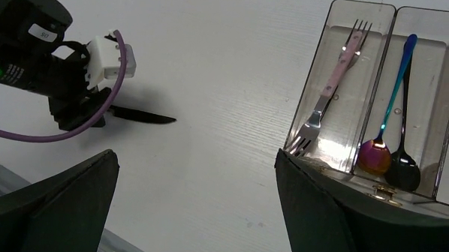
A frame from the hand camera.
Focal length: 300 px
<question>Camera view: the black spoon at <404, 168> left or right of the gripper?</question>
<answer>The black spoon at <404, 168>? right.</answer>
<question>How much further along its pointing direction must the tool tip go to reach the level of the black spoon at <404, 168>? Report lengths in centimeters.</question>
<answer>That'd be 9.8 cm.</answer>
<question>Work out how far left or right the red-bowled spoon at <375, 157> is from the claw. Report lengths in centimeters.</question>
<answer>Just about 20.5 cm to the right.</answer>
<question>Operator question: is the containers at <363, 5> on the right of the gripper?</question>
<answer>yes</answer>
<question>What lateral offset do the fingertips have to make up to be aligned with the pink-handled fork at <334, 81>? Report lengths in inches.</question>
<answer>Something like 6.6 in to the right.</answer>
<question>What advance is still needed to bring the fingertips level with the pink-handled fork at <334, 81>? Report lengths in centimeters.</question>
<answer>It's 20.4 cm.</answer>
